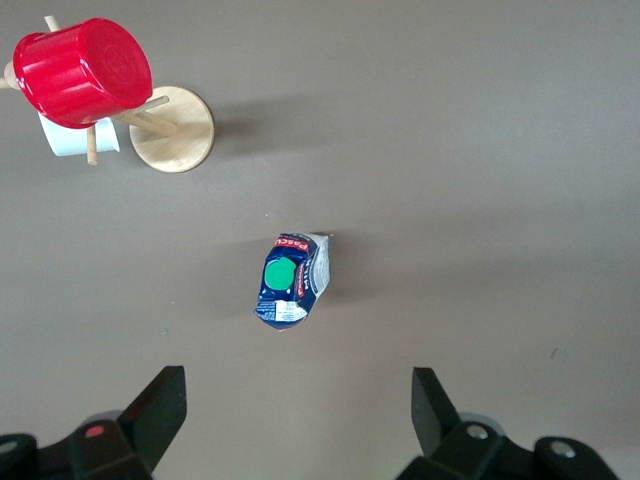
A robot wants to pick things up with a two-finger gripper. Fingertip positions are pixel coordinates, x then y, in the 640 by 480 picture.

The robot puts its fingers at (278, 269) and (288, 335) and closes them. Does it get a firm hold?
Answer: No

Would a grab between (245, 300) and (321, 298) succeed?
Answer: Yes

